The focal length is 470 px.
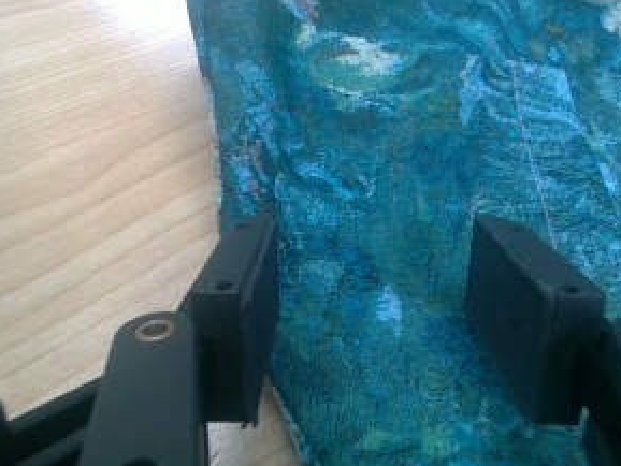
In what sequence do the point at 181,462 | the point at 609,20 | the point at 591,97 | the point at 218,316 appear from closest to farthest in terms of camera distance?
1. the point at 181,462
2. the point at 218,316
3. the point at 591,97
4. the point at 609,20

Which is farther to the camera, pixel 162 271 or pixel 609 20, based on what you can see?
pixel 609 20

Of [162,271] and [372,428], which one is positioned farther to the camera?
[162,271]

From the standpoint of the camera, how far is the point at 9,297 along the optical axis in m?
0.114

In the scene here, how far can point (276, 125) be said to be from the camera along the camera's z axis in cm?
11.7

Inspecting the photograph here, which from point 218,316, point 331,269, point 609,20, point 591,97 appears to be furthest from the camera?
point 609,20

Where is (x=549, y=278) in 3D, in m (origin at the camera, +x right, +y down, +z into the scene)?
(0.037, 0.007, 0.071)

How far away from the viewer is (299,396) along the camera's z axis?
0.084m

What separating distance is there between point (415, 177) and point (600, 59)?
8.2cm

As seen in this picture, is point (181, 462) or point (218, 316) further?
point (218, 316)

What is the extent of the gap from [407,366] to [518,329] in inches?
0.85

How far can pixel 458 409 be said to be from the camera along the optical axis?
3.24 inches

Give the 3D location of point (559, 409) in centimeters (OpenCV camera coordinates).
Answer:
(3.9, 2.8, 7.1)

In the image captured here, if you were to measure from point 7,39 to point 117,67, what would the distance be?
4.4 centimetres

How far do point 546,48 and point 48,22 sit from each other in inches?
6.68

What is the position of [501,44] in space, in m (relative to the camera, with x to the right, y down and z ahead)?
(0.060, -0.059, 0.141)

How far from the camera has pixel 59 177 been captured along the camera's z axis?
0.433 feet

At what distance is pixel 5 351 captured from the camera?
4.21 inches

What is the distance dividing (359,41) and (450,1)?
0.039 meters

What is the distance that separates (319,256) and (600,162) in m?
0.073

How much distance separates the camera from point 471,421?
8.1 centimetres

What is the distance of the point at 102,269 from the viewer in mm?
116

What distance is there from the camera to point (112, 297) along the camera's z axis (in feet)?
0.369
